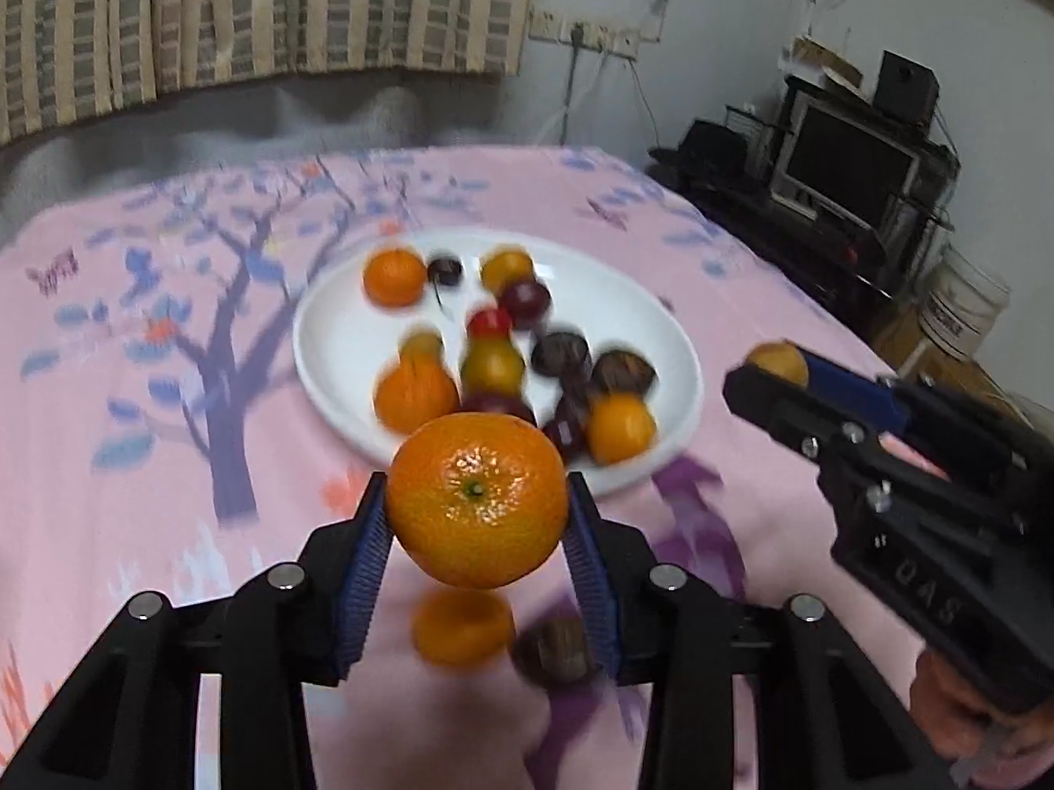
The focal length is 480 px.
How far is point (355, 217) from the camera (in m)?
0.451
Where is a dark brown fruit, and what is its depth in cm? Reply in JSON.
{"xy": [619, 369], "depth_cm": 28.1}
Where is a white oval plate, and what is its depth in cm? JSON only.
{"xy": [345, 337], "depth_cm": 30.3}
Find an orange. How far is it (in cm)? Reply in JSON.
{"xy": [475, 486], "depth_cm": 9.7}
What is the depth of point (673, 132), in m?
1.255
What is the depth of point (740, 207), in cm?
105.4
